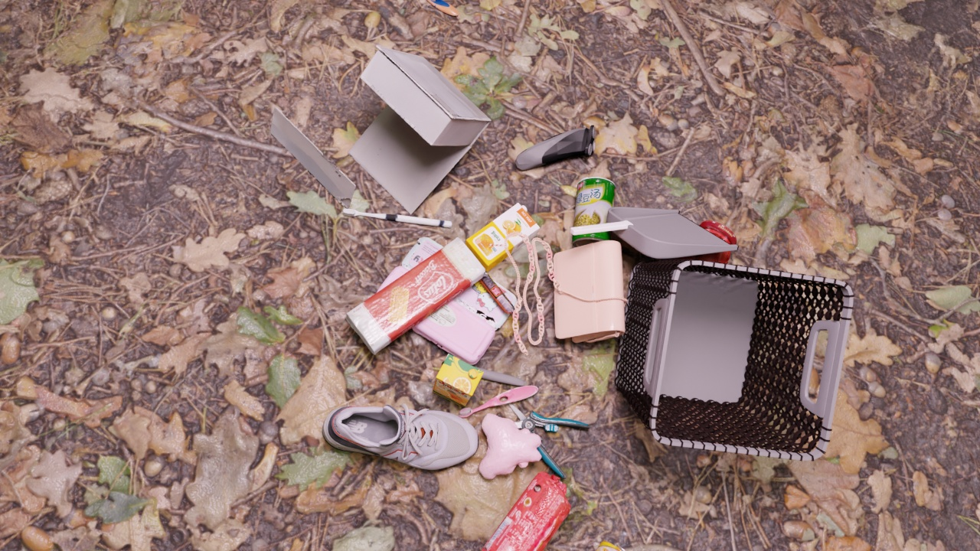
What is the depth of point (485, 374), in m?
1.126
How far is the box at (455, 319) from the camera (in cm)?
115.3
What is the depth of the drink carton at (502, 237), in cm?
120.0
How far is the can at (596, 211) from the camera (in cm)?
122.0
